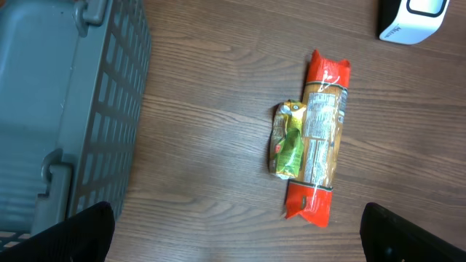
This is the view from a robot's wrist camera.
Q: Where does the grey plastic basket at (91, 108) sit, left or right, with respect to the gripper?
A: It's left for the grey plastic basket at (91, 108).
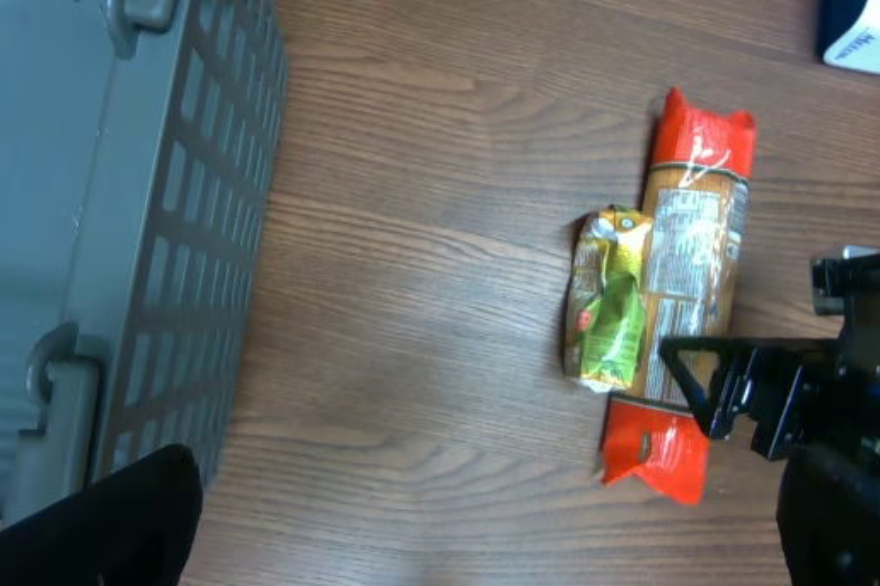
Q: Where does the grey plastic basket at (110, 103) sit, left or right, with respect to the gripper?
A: It's left for the grey plastic basket at (110, 103).
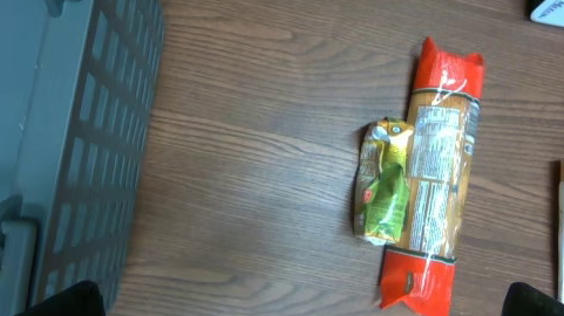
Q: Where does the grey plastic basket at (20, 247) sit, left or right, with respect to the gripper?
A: It's left for the grey plastic basket at (20, 247).
